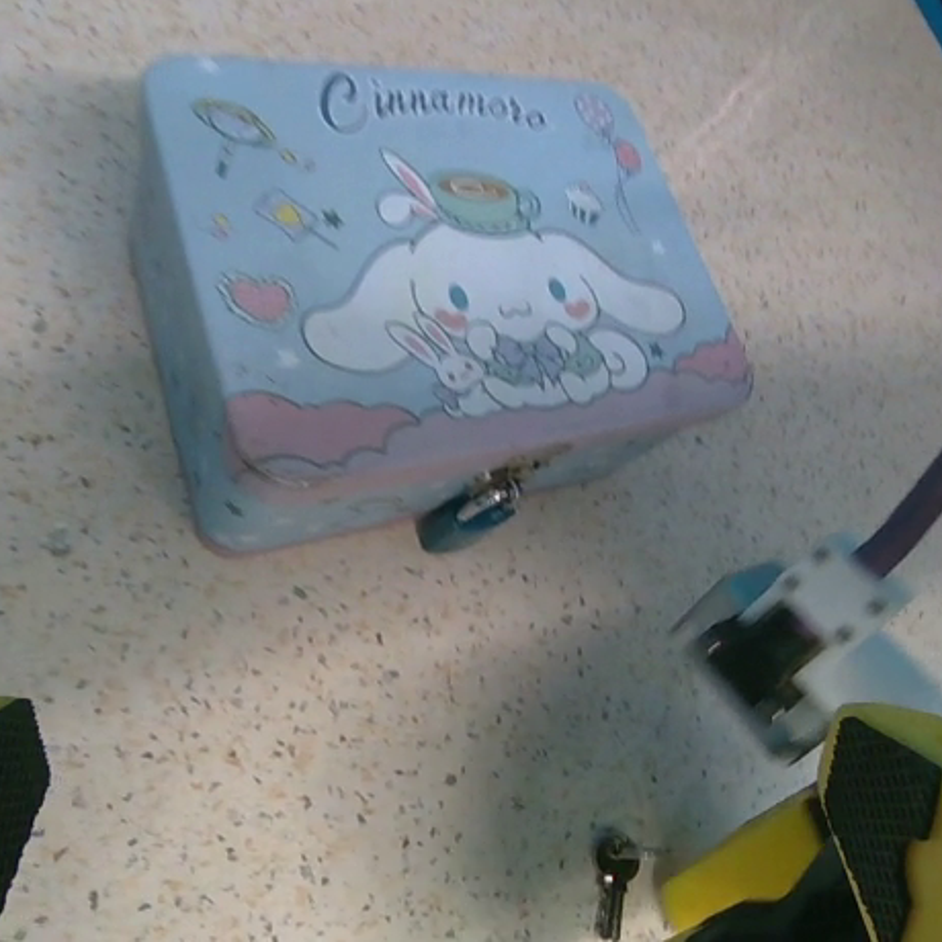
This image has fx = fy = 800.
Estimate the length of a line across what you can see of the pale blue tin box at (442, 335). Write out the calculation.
Actual span ≈ 14.4 cm
Endpoints: (417, 72), (462, 529)
Span in the image = √((462 - 417)² + (529 - 72)²) = 459 px
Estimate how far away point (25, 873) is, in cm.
19.7
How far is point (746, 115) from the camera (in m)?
0.459
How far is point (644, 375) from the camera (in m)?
0.240
